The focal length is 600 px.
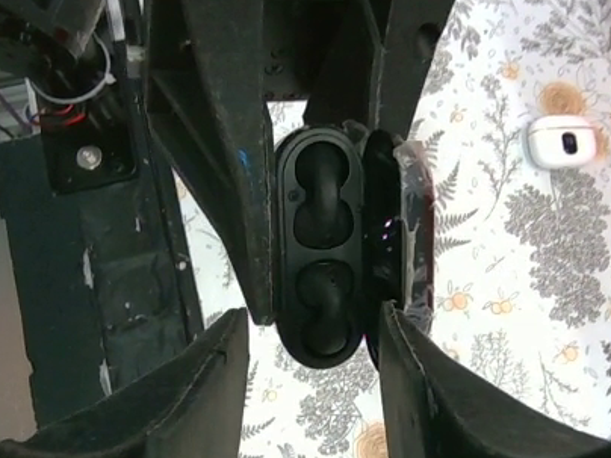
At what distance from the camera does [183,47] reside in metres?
0.167

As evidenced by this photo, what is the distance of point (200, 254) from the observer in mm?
464

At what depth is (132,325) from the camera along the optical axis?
0.451 meters

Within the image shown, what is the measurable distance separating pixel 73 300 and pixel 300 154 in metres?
0.353

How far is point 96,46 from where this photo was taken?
462mm

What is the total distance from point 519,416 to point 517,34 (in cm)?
51.3

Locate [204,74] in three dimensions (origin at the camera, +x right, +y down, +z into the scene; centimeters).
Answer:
(-2.4, -3.6, 14.1)

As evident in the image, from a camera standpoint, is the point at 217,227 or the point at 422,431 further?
the point at 217,227

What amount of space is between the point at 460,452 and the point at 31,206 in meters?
0.471

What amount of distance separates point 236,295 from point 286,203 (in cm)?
30.8

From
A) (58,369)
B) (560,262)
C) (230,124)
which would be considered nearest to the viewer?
(230,124)

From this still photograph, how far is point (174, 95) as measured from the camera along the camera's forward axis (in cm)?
17.2

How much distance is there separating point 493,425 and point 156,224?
425mm

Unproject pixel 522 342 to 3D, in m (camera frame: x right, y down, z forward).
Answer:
(0.168, 0.088, 0.453)

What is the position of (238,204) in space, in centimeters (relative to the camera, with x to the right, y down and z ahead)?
(-1.8, -0.6, 15.9)

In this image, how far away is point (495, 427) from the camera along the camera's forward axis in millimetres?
74

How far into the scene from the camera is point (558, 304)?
462 millimetres

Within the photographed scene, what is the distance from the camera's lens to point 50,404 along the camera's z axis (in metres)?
0.434

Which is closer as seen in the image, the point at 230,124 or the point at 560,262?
the point at 230,124

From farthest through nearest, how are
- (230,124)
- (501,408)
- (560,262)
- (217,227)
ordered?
(560,262) → (217,227) → (230,124) → (501,408)

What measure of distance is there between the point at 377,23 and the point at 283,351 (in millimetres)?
330

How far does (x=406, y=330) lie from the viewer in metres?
0.122
